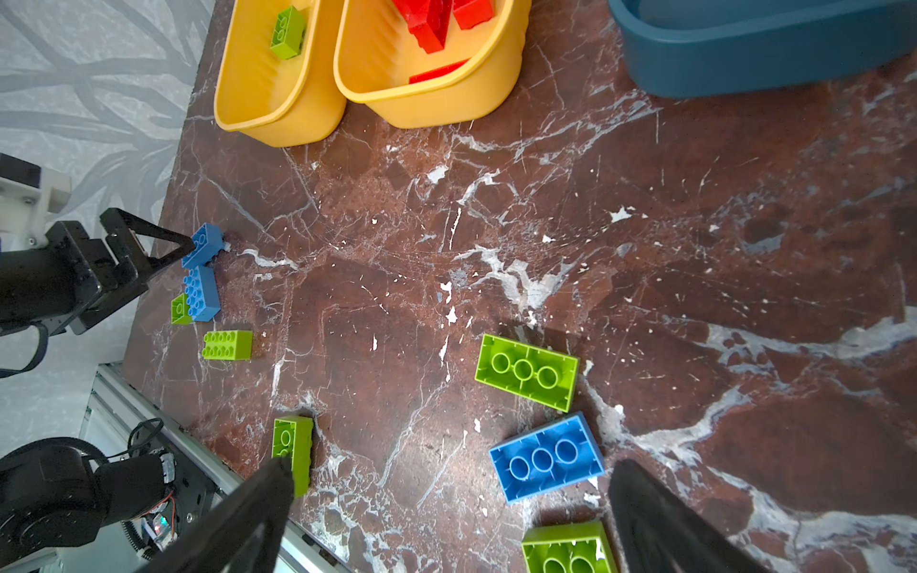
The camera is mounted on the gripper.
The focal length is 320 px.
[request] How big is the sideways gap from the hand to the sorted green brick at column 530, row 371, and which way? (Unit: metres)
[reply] My estimate is 0.059 m to the right.
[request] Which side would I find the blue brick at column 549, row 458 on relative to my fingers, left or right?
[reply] Looks like right.
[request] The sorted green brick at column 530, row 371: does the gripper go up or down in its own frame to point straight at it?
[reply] Move the gripper down.
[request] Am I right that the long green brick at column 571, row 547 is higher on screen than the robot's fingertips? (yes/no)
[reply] No.
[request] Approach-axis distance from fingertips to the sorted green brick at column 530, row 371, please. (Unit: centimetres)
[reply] 11.1 cm forward.
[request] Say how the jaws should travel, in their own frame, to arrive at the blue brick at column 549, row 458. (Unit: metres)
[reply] The fingertips will meet the blue brick at column 549, row 458 after a gripper-frame move of 0.068 m to the right, 0.097 m down and 0.077 m forward.
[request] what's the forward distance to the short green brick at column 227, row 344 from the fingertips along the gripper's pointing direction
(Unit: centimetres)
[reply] 25.2 cm in the pointing direction.
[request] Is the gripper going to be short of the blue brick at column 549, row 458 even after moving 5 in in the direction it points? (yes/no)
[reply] no
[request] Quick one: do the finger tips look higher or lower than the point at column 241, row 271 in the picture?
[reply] The finger tips are lower in the picture.
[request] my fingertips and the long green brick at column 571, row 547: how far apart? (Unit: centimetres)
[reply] Distance is 15.9 cm.
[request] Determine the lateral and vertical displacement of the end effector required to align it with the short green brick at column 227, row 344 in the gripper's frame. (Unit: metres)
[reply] Go 0.253 m to the left and 0.138 m down.
